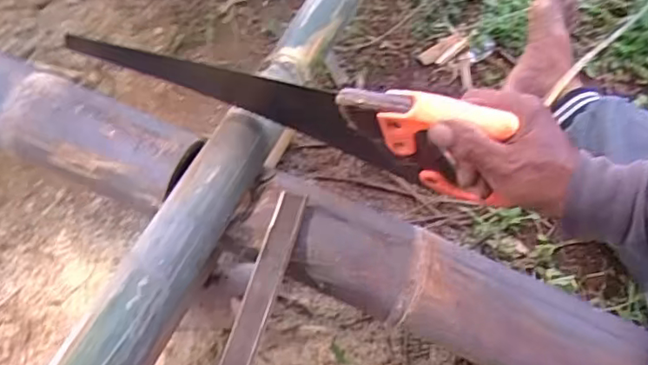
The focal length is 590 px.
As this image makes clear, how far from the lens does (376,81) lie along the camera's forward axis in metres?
0.923

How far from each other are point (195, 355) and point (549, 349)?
366 millimetres

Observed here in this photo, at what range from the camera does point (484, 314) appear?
0.541 meters

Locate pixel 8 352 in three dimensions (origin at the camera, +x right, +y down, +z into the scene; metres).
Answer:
(-0.356, 0.191, 0.665)

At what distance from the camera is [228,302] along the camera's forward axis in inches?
25.77

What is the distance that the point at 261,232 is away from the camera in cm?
55.8

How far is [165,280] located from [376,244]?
0.630 feet

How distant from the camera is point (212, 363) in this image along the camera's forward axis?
0.644 m

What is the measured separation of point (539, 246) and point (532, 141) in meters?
0.335

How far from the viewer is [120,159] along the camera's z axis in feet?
1.890

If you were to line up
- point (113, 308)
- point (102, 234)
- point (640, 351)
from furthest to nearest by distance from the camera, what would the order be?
1. point (102, 234)
2. point (640, 351)
3. point (113, 308)

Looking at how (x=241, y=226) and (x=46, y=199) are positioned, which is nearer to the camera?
(x=241, y=226)

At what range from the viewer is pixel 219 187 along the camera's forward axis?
0.531 m

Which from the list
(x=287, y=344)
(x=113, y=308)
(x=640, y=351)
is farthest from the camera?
(x=287, y=344)

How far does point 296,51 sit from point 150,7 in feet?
1.770

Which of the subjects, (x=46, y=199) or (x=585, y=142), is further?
(x=46, y=199)

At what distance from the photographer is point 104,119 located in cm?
58.9

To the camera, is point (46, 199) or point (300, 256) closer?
point (300, 256)

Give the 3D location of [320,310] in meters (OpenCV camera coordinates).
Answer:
(-0.005, 0.149, 0.686)

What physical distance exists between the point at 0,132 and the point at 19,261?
213 millimetres

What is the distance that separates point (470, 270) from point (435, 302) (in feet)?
0.147

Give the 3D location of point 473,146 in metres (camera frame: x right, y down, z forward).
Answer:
(0.108, -0.026, 0.427)

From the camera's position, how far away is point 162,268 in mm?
476
